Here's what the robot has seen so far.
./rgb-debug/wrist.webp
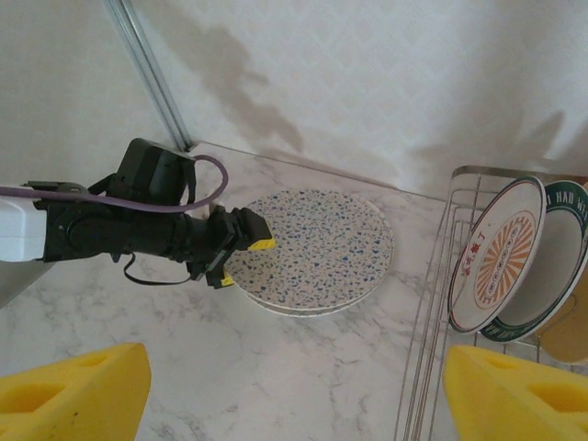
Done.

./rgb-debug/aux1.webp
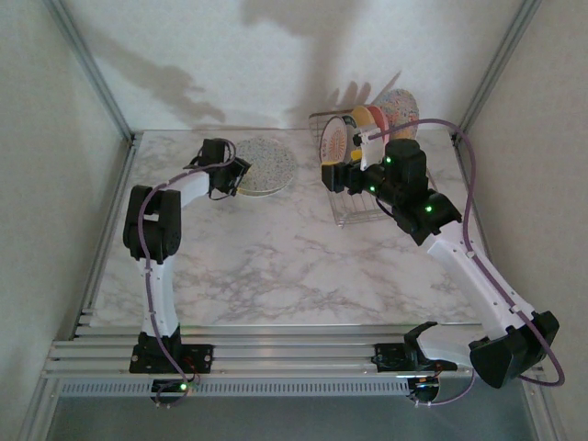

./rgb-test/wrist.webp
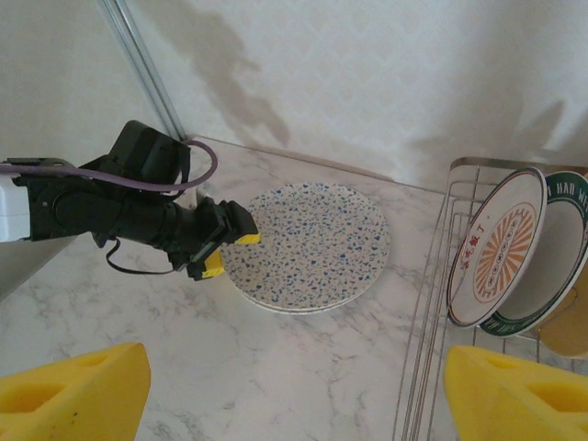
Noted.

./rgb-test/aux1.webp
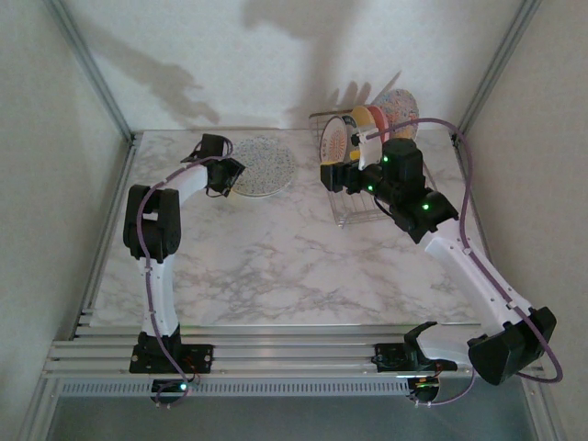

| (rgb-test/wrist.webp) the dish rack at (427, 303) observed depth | 17.9 inches |
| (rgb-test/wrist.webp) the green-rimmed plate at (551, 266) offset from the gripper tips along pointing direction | 8.0 inches |
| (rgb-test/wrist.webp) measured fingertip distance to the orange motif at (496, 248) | 14.5 inches |
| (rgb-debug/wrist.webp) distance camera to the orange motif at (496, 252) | 15.7 inches |
